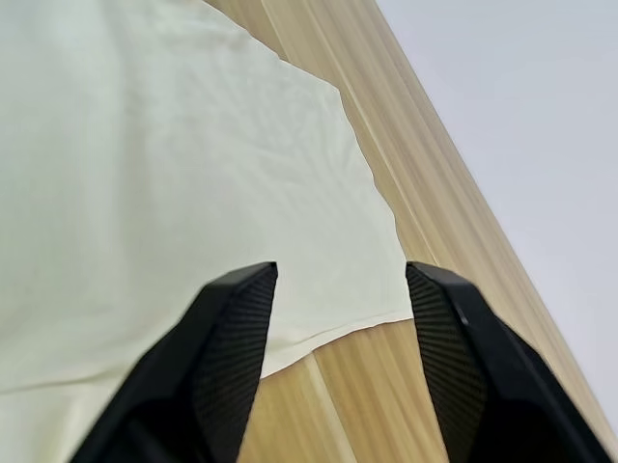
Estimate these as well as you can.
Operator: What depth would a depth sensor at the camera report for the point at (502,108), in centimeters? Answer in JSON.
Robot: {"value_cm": 58.9}
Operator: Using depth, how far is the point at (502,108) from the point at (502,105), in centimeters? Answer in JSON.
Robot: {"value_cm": 0.5}
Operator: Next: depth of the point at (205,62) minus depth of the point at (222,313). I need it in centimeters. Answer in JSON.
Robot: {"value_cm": 18.8}
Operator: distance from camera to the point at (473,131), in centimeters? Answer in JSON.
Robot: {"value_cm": 62.9}
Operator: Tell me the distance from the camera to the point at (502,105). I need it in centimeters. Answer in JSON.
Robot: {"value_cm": 58.8}
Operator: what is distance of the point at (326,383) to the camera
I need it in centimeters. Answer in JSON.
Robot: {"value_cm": 19.7}
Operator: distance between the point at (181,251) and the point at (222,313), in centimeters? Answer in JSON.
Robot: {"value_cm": 11.2}
